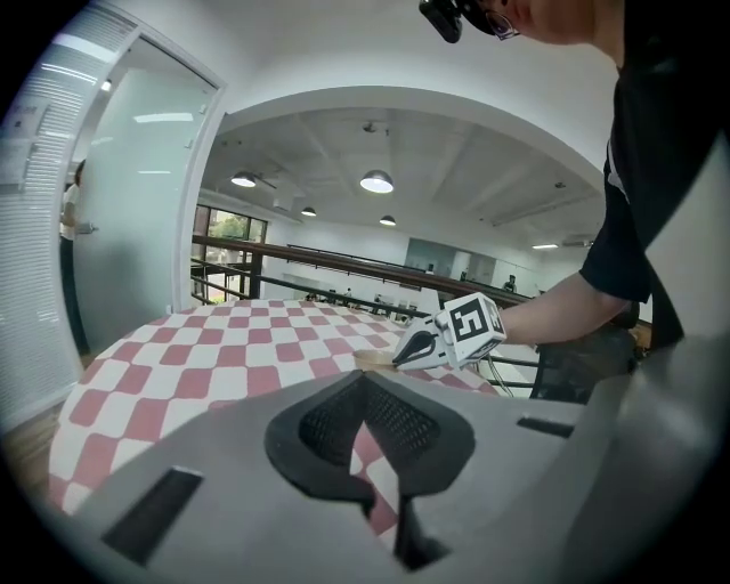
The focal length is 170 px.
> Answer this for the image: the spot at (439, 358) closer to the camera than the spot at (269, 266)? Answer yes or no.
yes
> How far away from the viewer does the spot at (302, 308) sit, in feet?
The spot at (302, 308) sits about 2.4 feet away.
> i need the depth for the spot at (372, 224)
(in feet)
It's about 21.0 feet away.
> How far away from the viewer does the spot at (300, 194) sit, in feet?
15.6 feet, roughly.
